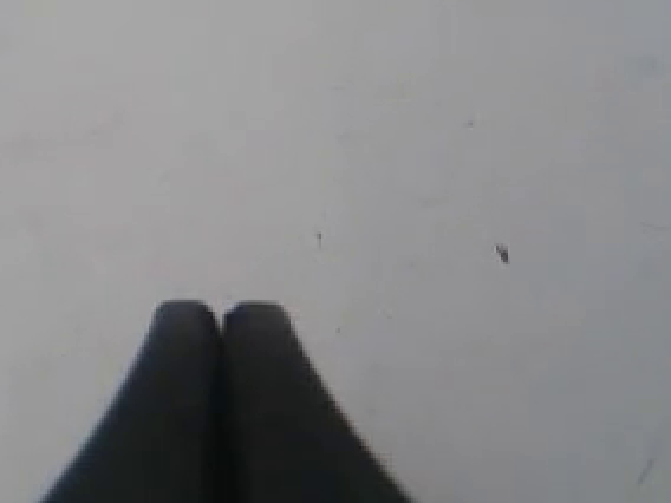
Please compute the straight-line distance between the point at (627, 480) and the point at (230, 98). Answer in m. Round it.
Approx. 0.11 metres
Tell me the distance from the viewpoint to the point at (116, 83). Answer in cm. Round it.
Approx. 26 centimetres
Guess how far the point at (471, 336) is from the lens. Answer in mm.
Approx. 244 millimetres
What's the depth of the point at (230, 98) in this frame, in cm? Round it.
Approx. 27 centimetres
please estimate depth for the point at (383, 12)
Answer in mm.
Approx. 288 millimetres
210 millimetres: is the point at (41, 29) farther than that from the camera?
Yes
